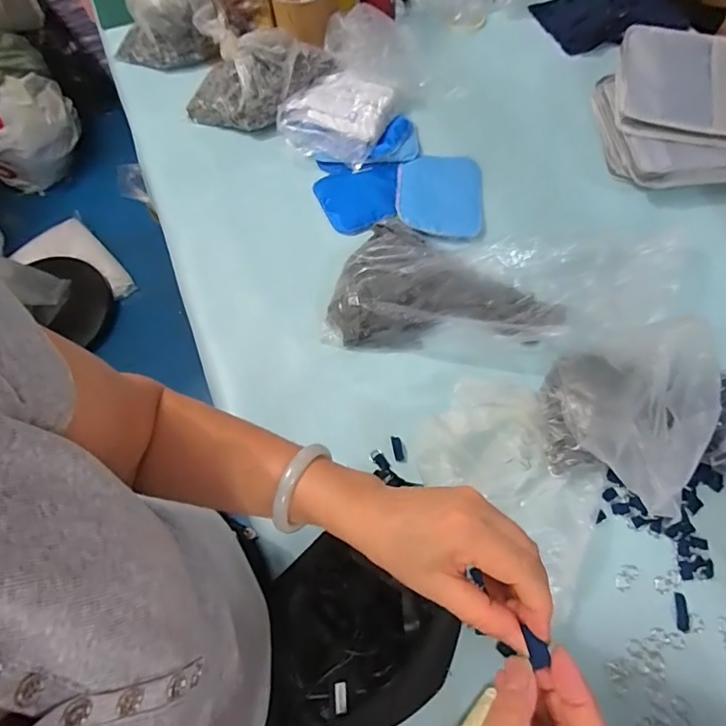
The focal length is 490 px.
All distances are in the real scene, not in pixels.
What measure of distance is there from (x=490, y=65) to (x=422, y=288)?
0.61 meters

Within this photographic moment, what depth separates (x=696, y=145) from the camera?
2.499ft

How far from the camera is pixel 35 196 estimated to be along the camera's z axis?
1720 mm

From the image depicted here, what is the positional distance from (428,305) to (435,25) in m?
0.73

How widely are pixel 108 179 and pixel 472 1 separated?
1.24 metres

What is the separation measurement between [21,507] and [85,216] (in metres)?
1.72

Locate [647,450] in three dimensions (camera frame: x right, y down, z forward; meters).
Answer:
(0.274, 0.083, 0.447)

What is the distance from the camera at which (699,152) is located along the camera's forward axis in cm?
76.2

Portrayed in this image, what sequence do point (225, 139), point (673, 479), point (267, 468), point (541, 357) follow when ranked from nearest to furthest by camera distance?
point (267, 468) < point (673, 479) < point (541, 357) < point (225, 139)

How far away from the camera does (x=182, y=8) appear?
3.048 feet

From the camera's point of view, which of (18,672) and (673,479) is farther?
(673,479)

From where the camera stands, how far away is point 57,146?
5.560 feet

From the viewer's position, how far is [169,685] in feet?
0.83

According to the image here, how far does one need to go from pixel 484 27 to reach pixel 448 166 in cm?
43.2

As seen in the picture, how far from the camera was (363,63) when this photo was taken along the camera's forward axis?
3.057 feet

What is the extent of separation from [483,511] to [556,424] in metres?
0.38

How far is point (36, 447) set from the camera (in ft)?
0.72

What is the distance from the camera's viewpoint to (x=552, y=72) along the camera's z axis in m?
0.99

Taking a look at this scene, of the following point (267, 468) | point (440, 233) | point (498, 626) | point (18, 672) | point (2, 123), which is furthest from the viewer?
point (2, 123)

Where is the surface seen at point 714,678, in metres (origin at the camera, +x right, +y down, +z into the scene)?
(0.391, 0.349, 0.514)

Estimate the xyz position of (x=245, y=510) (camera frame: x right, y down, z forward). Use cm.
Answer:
(-8.3, 10.7, 36.1)

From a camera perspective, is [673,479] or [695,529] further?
[695,529]

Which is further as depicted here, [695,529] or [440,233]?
[440,233]
